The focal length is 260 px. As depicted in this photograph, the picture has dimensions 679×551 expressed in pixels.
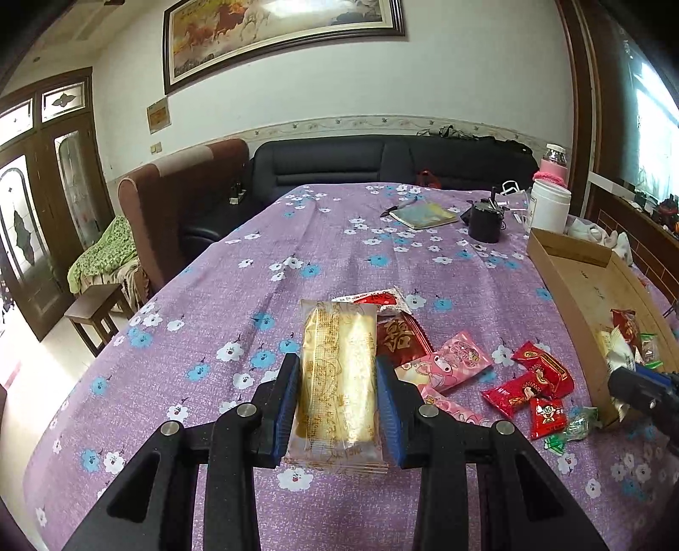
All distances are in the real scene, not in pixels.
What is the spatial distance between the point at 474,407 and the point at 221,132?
7.128 ft

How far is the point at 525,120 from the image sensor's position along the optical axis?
1.072 m

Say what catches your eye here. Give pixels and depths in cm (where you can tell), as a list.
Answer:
- pen (389,210): 47.4 cm
- brown armchair (183,204): 114.4 cm
- small stool (96,314)
- golden wafer packet (338,382): 11.1 cm
- purple flowered tablecloth (212,322): 25.4 cm

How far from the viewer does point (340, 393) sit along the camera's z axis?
0.108 meters

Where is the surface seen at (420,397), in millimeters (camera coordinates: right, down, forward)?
(30, 38, 85)

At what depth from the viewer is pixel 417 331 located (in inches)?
8.08

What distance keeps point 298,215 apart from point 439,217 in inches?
10.56

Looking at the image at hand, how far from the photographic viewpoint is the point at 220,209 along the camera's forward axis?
1329 mm

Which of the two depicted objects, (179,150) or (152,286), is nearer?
(152,286)

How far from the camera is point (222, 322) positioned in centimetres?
25.3

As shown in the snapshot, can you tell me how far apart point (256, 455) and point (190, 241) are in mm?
1359

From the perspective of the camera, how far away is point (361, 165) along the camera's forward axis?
133.9 cm

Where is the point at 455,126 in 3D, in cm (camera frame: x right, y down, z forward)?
(75.3, -103.7, 126.5)

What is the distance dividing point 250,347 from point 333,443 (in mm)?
151

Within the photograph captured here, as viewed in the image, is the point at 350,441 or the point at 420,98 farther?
the point at 420,98

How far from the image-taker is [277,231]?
42.5cm

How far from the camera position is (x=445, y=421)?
2.79 inches

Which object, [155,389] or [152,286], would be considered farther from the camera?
[152,286]
